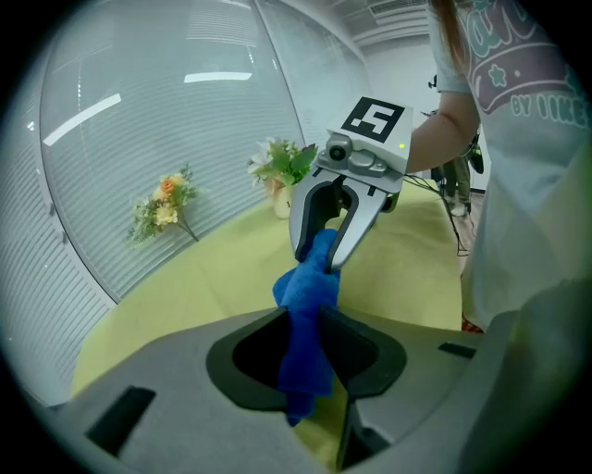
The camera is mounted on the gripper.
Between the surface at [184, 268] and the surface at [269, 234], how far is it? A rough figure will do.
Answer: 23 centimeters
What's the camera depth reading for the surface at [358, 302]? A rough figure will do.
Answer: 13 centimeters
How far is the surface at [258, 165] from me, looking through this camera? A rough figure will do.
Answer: 27 centimeters
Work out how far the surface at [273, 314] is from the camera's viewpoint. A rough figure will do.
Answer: 9 centimeters
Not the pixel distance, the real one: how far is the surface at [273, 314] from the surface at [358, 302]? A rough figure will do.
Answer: 8 centimeters
